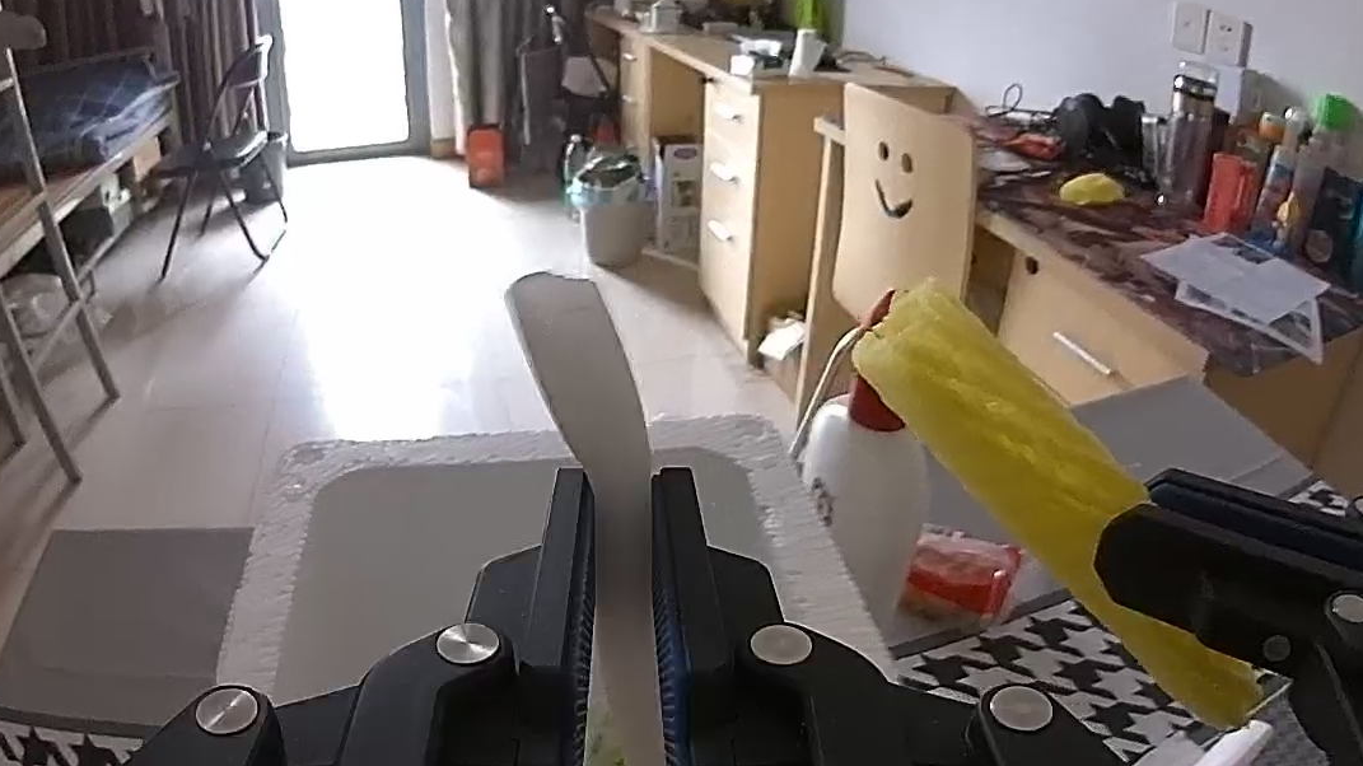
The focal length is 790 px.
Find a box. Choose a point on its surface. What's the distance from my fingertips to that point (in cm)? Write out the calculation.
Where the fingertips would meet: at (618, 493), depth ≈ 13.1 cm
Box: at (680, 158), depth ≈ 241.0 cm
Forward = object depth − fingertip depth = 241.0 − 13.1 = 227.9 cm
Right of the fingertips ≈ 18.7 cm
Down from the fingertips ≈ -44.1 cm
Straight-line distance = √(forward² + right² + down²) = √(227.9² + 18.7² + (-44.1)²) = 232.9 cm
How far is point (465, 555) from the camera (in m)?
0.246
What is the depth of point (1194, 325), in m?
0.642
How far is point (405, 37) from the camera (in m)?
3.327
